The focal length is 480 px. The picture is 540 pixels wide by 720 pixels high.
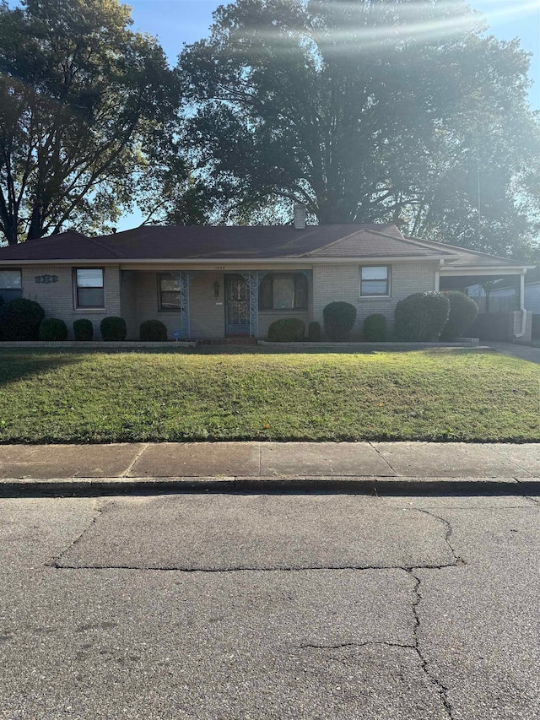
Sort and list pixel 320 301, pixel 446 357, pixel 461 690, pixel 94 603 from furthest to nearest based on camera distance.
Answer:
pixel 320 301 → pixel 446 357 → pixel 94 603 → pixel 461 690

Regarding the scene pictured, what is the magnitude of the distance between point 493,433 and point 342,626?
4.97m

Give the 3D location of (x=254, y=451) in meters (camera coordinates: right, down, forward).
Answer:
(-0.20, 1.19, 6.22)

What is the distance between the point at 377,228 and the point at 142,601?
19235 mm

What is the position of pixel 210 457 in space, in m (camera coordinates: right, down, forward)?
(-0.74, 1.21, 5.98)

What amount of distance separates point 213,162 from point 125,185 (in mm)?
6364

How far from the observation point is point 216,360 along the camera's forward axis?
1040cm

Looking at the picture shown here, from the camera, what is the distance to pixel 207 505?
4727mm

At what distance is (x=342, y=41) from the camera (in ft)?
86.3

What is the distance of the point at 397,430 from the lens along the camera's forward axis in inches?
276

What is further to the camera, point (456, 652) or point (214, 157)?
point (214, 157)

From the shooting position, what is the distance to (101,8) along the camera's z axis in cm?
2394

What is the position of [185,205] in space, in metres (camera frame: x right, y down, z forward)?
(-4.78, -8.71, 26.94)

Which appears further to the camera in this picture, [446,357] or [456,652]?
[446,357]

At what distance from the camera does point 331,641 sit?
2674 mm

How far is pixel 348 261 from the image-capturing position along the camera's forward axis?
50.5 feet

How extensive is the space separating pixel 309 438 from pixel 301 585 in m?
3.47

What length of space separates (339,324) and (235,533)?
448 inches

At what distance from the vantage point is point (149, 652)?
8.43 feet

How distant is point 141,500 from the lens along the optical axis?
193 inches

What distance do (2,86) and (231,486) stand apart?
24726 mm

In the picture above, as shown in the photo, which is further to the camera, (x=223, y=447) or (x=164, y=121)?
(x=164, y=121)

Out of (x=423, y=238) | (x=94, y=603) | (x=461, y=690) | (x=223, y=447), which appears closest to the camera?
(x=461, y=690)
